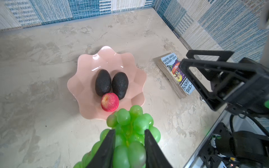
> For a 2 centimetres opening, is the red apple at pixel x=109, y=102 narrow enough?
no
> Which one is less deep in the scene, the red apple at pixel x=109, y=102 or the paperback book at pixel x=177, y=73?
the red apple
